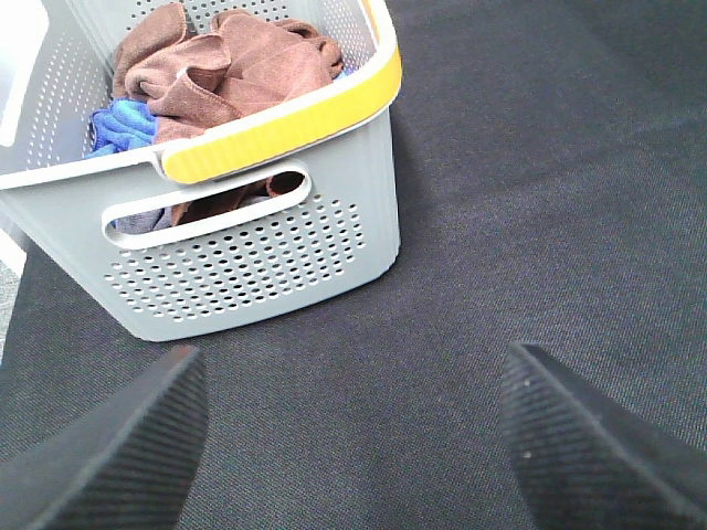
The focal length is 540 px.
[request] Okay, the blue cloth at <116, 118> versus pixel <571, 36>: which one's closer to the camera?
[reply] the blue cloth at <116, 118>
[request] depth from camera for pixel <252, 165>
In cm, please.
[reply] 29.5 cm
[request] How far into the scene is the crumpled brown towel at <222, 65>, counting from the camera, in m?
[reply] 0.478 m
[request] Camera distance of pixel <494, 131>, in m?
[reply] 0.532 m
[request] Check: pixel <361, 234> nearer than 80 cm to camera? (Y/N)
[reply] Y
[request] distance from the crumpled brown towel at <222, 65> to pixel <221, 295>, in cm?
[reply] 21.2 cm
